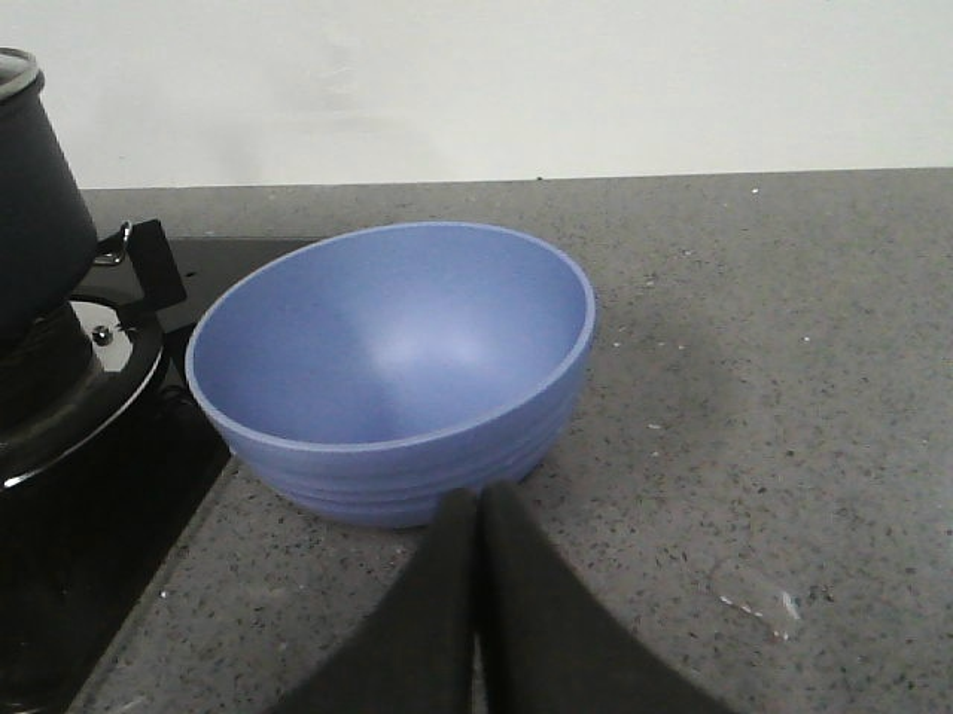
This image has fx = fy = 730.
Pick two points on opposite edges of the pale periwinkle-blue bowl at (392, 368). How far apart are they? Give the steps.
Physical size ≈ 13.7 cm
Opposite edges: (232, 447), (588, 280)
Size in pixels = √((588 − 232)² + (447 − 280)²) = 393 px
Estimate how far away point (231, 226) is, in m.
0.519
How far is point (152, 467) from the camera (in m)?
0.316
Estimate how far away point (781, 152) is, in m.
0.515
